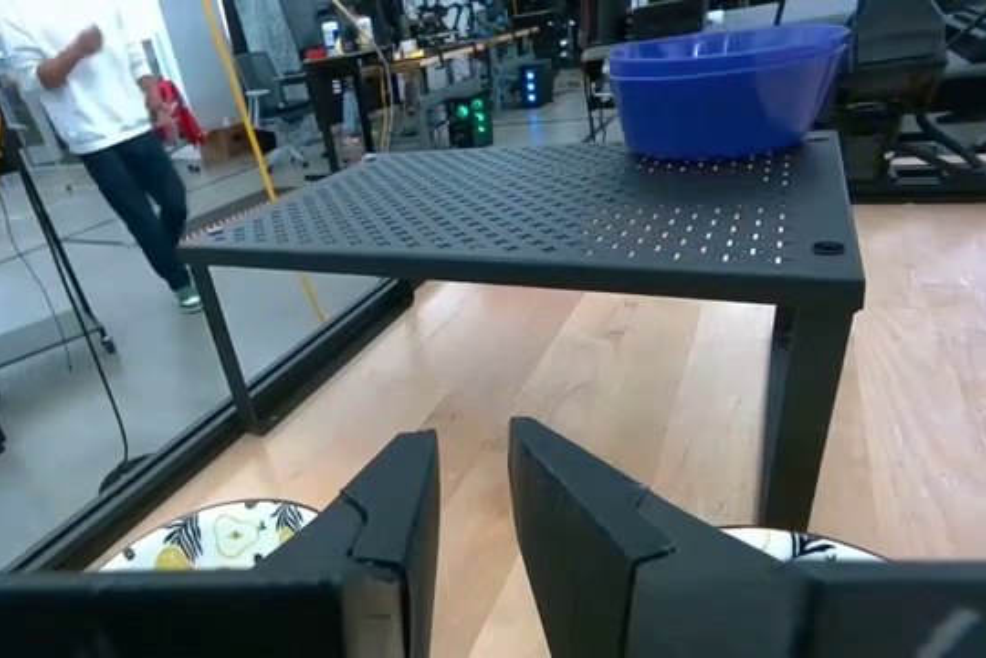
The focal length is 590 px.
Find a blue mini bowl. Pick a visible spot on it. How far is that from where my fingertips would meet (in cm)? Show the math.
Where the fingertips would meet: at (465, 438), depth ≈ 11.0 cm
Blue mini bowl: at (727, 83), depth ≈ 26.1 cm
Ahead = object depth - fingertip depth = 26.1 - 11.0 = 15.1 cm
Right of the fingertips ≈ 13.1 cm
Down from the fingertips ≈ -13.1 cm
Distance = sqrt(ahead^2 + right^2 + down^2) = sqrt(15.1^2 + 13.1^2 + (-13.1)^2) = 23.9 cm
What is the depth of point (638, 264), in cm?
21.5
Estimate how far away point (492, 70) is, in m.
3.449
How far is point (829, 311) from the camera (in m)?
0.188
